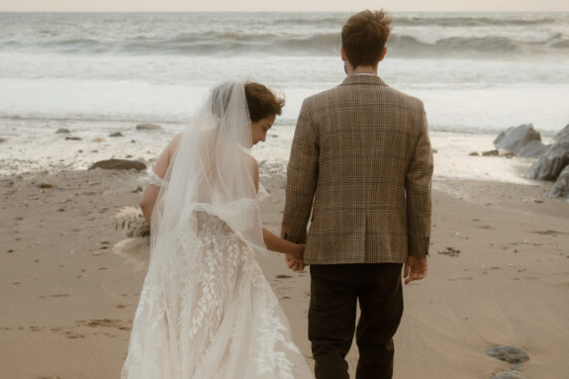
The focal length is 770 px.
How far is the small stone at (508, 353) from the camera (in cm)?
496.9
